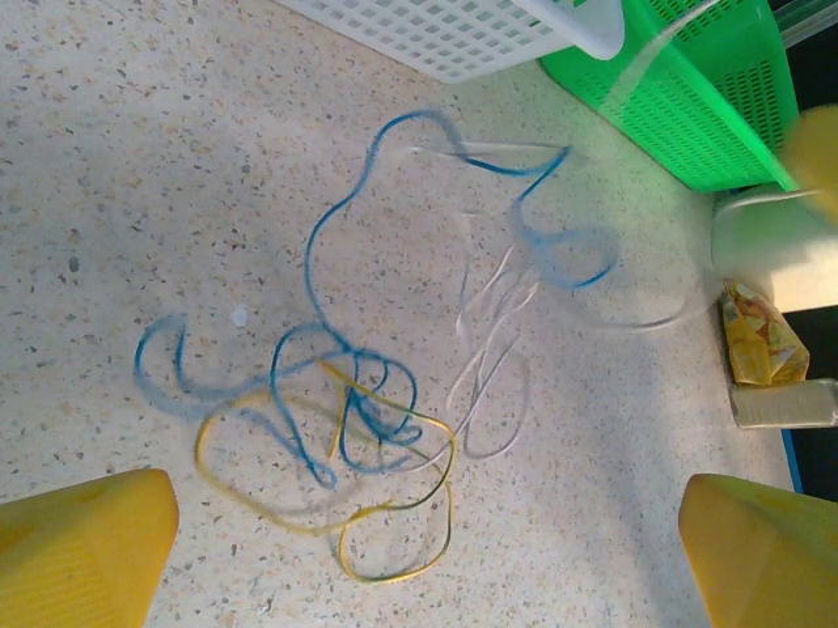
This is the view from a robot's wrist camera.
### In the wrist camera, up or down from the end effector centerline, how far is the white basket located at (455, 39)? Measure in cm. Answer in JSON. Count down as positive.
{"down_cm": -8.0}

### how much do we shift the wrist sideways to center the fingers on the white basket located at (455, 39)
Measure in cm. Answer in JSON. Count right as positive.
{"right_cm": 1.4}

### How far do I need to slide sideways to line up with the green basket located at (711, 107)? Measure in cm. Answer in JSON. Count right as positive.
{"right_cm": 22.2}

### up/down in my cam frame to face the green basket located at (711, 107)
Answer in JSON.
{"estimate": "up"}

### The white basket located at (455, 39): still ahead of the fingertips after they advance 13 centimetres in the direction they face? Answer in JSON.
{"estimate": true}

